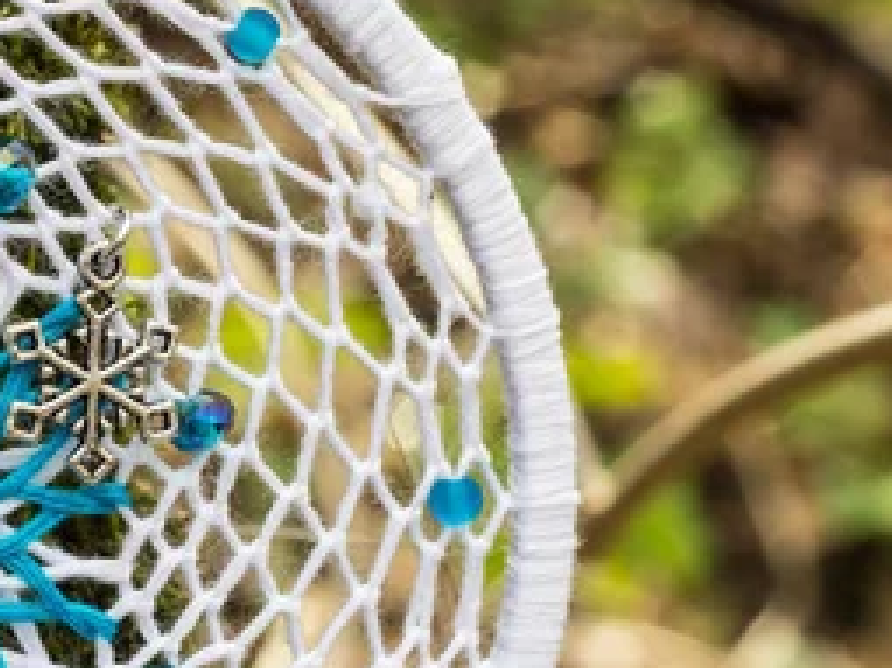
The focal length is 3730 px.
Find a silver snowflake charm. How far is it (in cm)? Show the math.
Pixel: (96, 368)
Edges: (85, 480), (124, 215)
Span in the image = √((124 - 85)² + (480 - 215)²) = 268 px
Physical span ≈ 2.7 cm
Distance = focal length × physical span / span in the image = 3730 × 2.7 / 268 = 37.6 cm
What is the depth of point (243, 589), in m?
0.404
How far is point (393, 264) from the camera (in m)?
0.397
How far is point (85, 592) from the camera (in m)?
0.395
